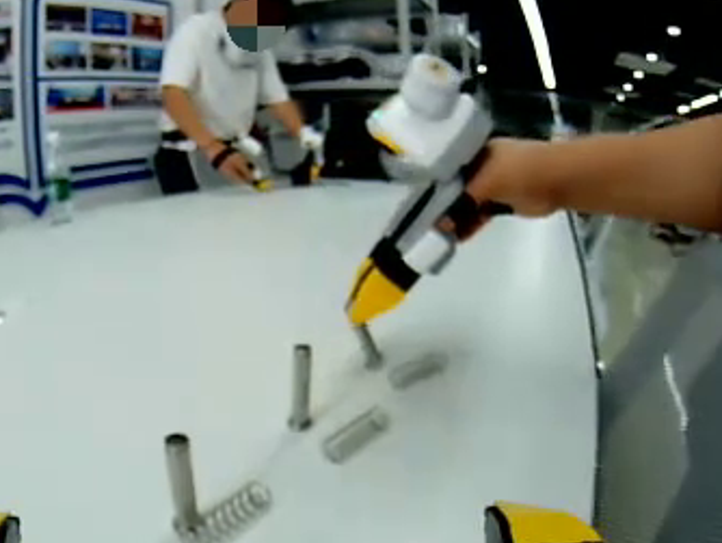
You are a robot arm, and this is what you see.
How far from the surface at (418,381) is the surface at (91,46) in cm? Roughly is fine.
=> approximately 246 cm
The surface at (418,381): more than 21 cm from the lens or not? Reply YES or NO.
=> YES
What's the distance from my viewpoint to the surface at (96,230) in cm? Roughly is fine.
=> approximately 83 cm
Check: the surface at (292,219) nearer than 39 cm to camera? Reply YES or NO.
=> NO
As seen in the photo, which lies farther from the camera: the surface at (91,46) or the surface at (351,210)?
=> the surface at (91,46)
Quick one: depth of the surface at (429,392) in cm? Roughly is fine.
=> approximately 34 cm
